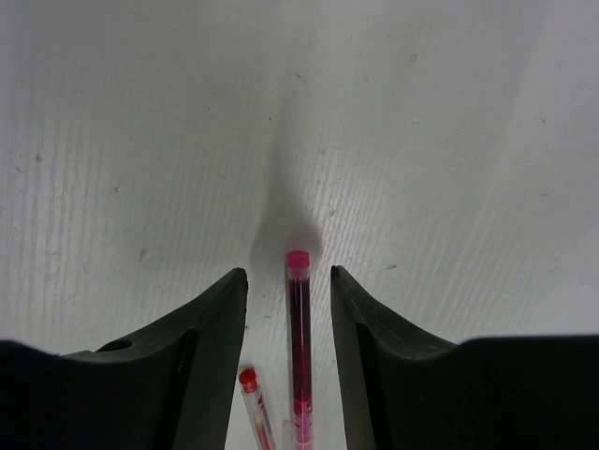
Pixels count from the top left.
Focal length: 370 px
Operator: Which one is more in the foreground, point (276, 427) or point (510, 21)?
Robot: Point (510, 21).
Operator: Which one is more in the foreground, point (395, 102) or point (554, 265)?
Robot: Point (395, 102).
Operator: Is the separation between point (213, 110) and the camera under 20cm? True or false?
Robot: True.
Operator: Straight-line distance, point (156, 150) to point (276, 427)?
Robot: 14.9cm.
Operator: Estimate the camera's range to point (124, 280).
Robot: 15.4cm.
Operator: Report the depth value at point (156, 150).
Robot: 14.0cm.
